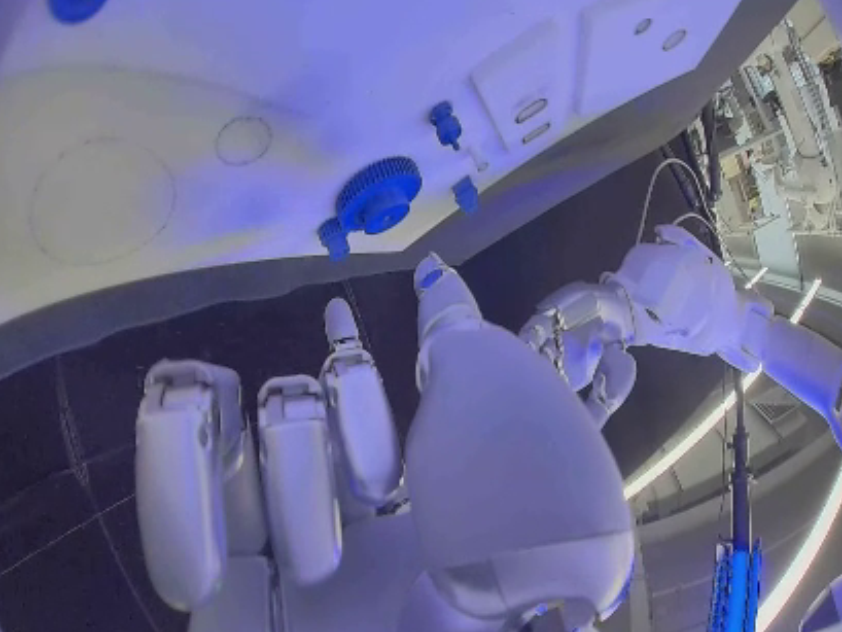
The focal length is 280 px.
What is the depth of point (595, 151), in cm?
31.4
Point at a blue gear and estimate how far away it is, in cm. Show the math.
Location: (375, 198)
Opposite edges: (338, 218), (419, 177)
Size in pixels = √((419 − 338)² + (218 − 177)²) = 91 px
Actual size ≈ 5.7 cm
Distance = focal length × actual size ÷ size in pixels = 280 × 5.7 ÷ 91 = 17.5 cm
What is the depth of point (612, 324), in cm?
22.3
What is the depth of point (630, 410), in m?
1.020
